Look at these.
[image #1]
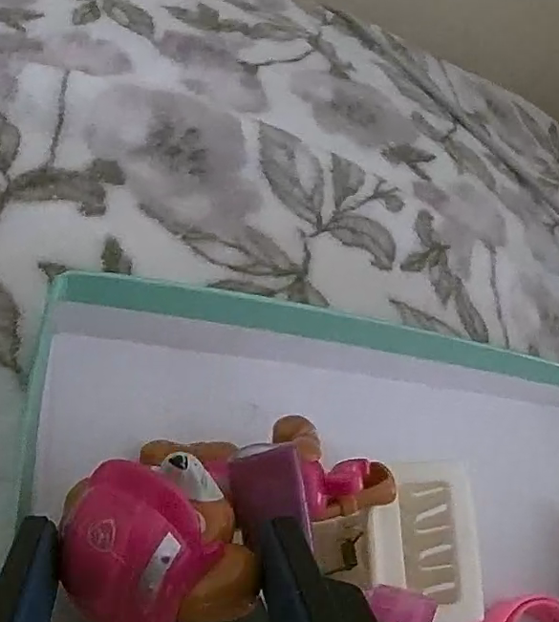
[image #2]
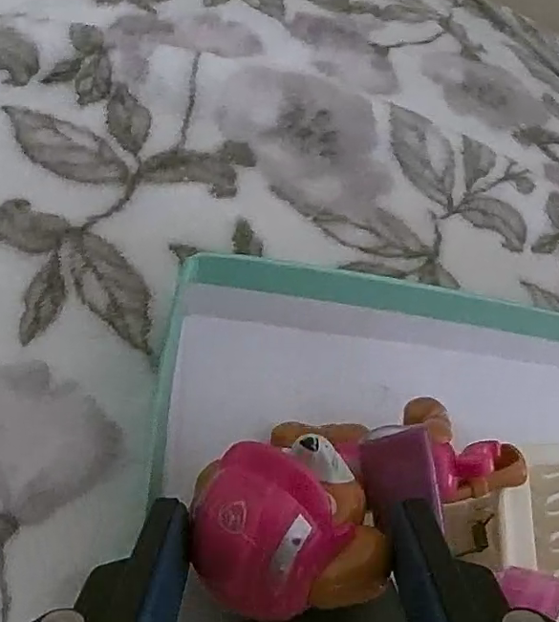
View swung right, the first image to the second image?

no

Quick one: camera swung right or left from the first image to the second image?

left

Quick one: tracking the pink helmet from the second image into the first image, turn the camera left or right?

left

